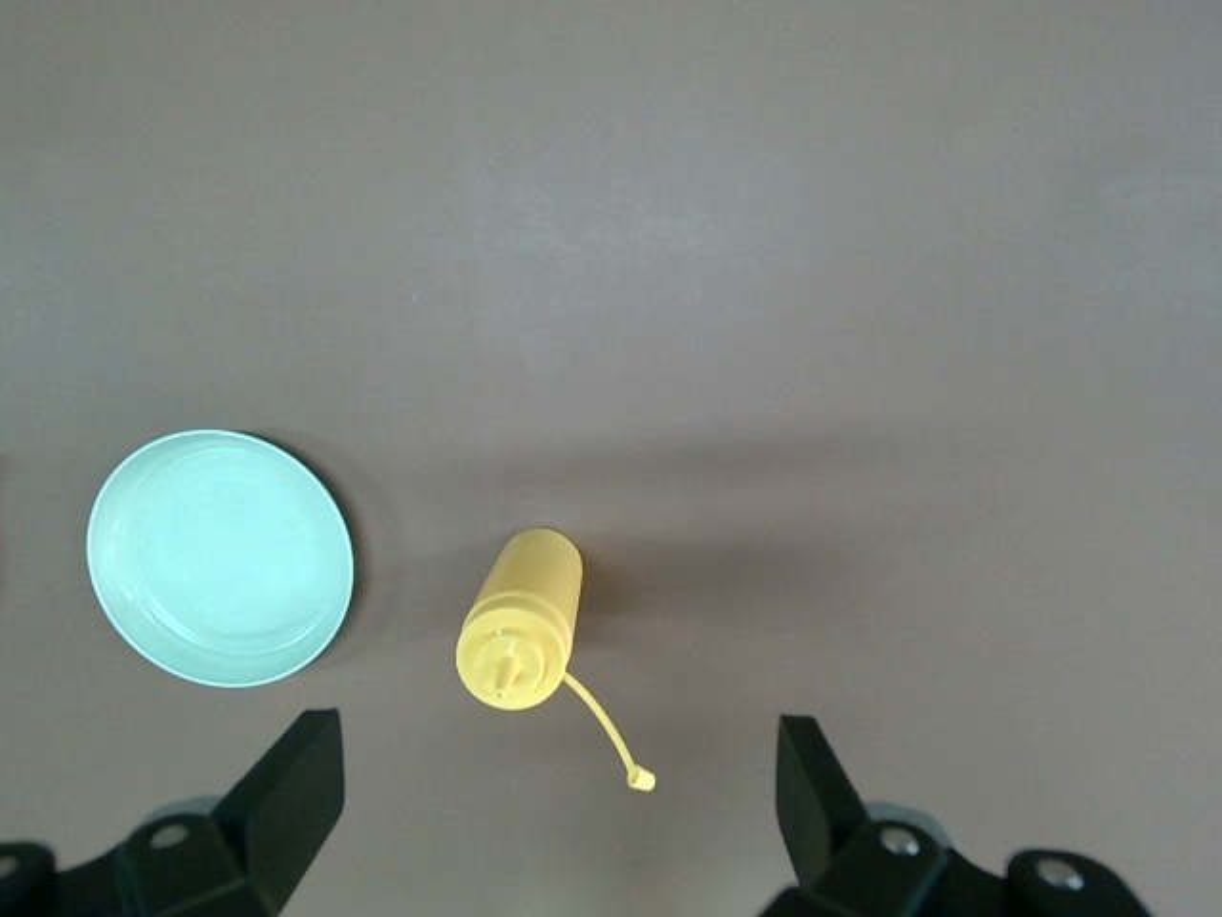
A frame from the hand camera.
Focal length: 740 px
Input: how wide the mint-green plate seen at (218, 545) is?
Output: Looks like 7.7 inches.
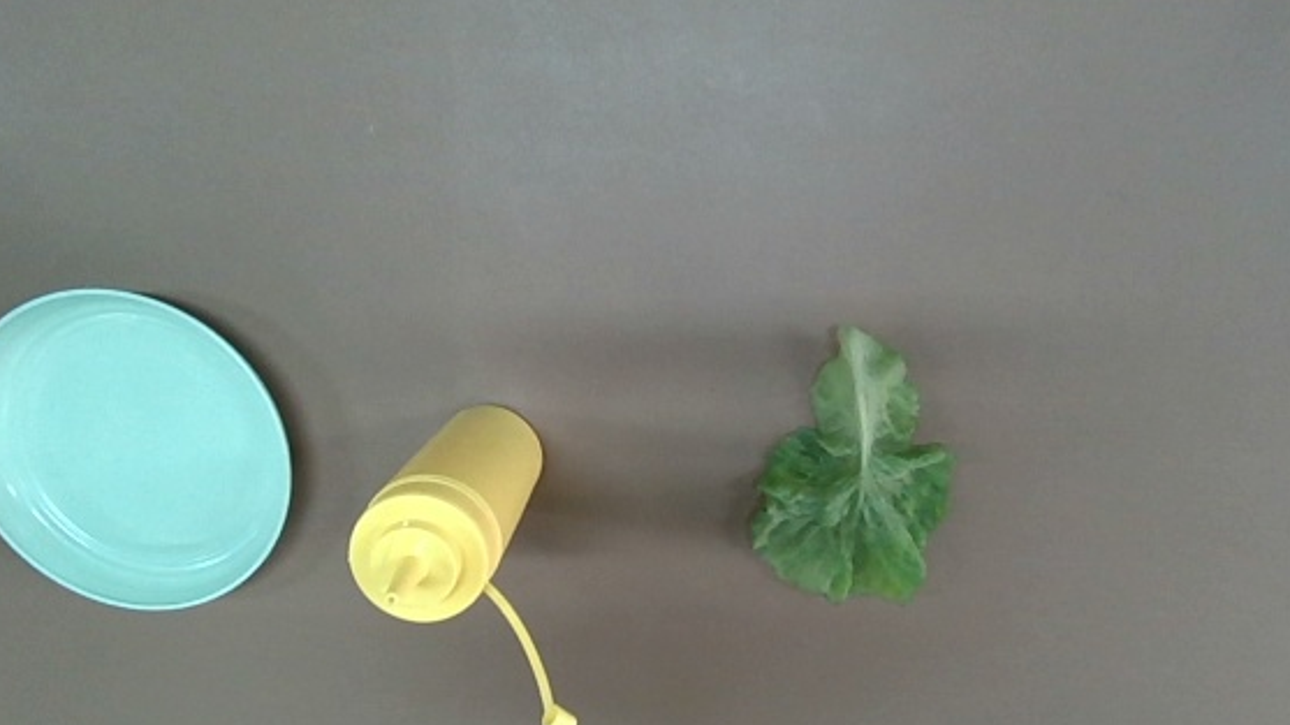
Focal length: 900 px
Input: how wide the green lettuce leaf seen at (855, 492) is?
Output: Looks like 4.2 inches.
